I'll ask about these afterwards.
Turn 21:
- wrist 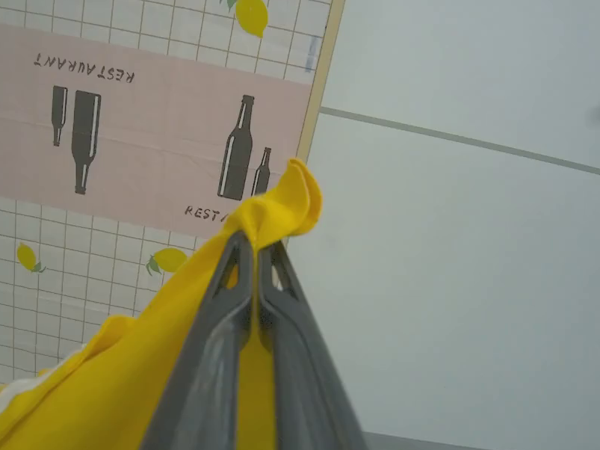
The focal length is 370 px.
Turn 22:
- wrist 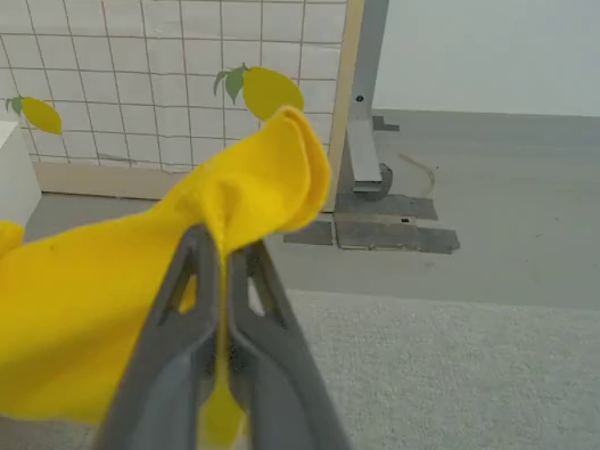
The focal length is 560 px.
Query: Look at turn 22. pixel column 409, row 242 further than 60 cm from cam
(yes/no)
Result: yes
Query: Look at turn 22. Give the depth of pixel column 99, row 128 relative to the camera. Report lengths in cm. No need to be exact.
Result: Close to 76 cm.
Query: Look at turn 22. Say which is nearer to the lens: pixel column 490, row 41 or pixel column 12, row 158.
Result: The nearer one is pixel column 12, row 158.
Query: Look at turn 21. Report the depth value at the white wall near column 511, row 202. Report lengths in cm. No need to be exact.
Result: Depth: 89 cm.
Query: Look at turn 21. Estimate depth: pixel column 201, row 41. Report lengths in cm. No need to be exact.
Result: The depth is 56 cm.
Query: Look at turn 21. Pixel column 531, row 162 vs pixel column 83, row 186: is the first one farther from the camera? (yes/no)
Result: yes
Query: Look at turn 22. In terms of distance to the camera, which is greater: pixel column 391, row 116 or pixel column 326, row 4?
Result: Pixel column 391, row 116 is further.
